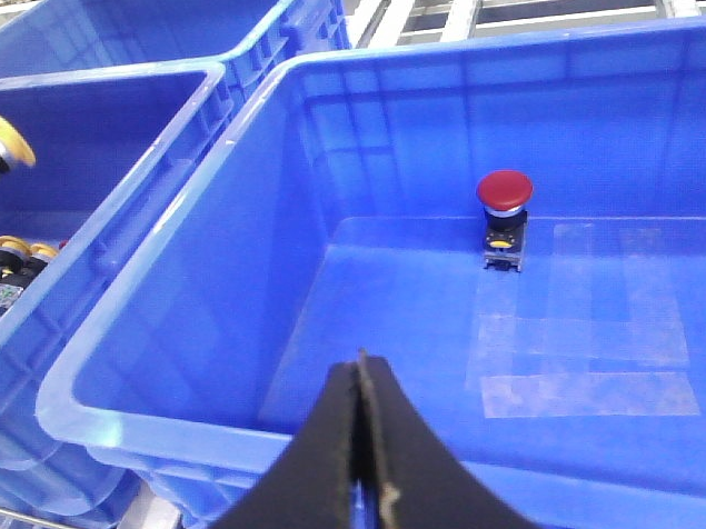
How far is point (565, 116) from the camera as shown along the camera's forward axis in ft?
1.30

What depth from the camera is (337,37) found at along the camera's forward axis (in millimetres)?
671

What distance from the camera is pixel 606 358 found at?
0.37 m

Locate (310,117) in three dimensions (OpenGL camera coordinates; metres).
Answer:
(-0.035, 0.122, -0.449)

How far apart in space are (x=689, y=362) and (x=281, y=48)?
43.4cm

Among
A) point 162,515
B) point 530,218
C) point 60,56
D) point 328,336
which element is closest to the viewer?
point 162,515

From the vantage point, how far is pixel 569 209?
1.492ft

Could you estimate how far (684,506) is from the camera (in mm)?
154

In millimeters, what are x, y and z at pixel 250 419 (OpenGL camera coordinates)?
(-71, -107, -382)

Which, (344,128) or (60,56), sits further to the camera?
(60,56)

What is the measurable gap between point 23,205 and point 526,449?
24.12 inches

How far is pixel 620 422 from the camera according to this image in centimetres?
33.9

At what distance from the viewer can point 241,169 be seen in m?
0.36

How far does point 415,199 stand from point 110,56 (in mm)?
629

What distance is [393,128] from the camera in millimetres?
441

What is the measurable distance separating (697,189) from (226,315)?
355 mm

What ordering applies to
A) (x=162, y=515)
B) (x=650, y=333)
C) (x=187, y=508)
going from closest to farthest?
1. (x=187, y=508)
2. (x=162, y=515)
3. (x=650, y=333)

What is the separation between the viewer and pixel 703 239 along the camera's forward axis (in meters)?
0.42

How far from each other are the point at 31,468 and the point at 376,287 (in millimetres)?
265

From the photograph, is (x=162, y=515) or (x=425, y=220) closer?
(x=162, y=515)

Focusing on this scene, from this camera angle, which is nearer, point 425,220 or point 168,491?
point 168,491

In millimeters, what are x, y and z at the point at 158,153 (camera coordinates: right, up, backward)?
(-131, 74, -367)
